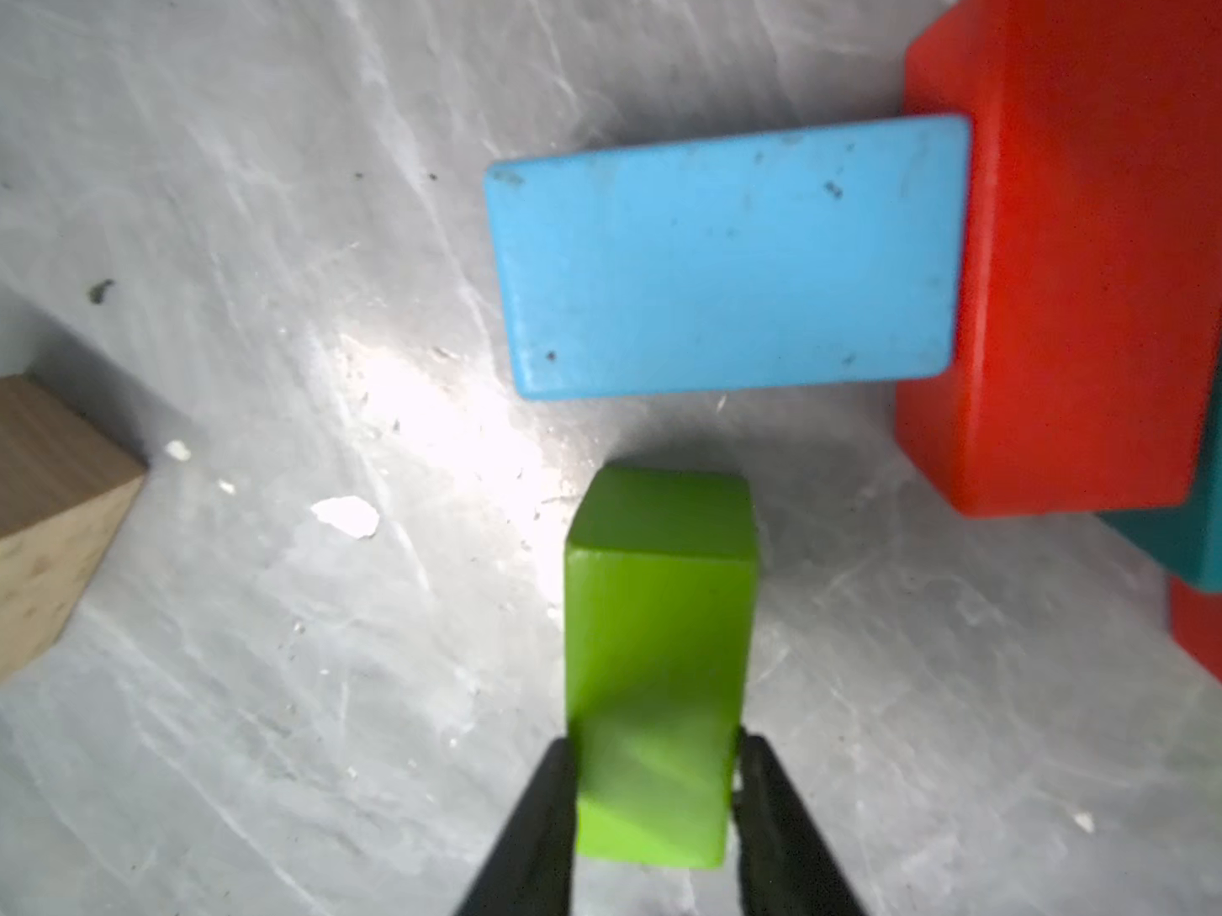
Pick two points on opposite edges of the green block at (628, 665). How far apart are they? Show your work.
True size ≈ 2.7 cm
Edges: (566, 661), (745, 674)
Apparent size = √((745 − 566)² + (674 − 661)²) = 179 px
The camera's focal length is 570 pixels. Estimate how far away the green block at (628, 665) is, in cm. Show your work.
Distance from the camera = focal length × true size ÷ apparent size = 570 × 2.7 ÷ 179 = 8.6 cm
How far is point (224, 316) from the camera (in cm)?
10.6
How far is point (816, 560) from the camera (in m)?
0.11
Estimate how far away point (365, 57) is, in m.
0.09
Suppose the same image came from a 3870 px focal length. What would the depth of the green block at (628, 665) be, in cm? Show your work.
Distance from the camera = focal length × true size ÷ apparent size = 3870 × 2.7 ÷ 179 = 58.4 cm
